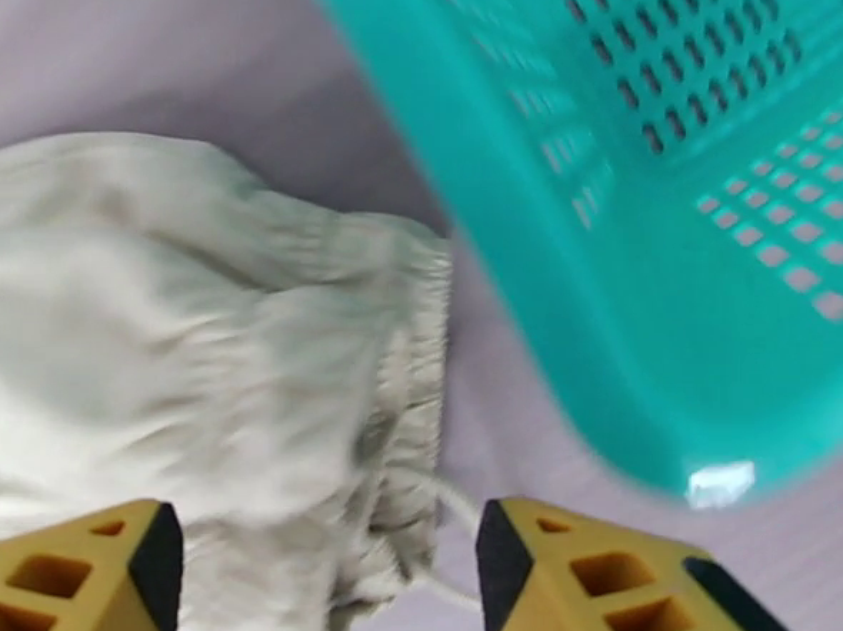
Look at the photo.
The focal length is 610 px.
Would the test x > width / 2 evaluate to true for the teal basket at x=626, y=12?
Yes.

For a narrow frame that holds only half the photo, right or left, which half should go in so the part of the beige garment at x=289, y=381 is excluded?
Right.

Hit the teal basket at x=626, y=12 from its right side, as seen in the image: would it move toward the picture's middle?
Yes.

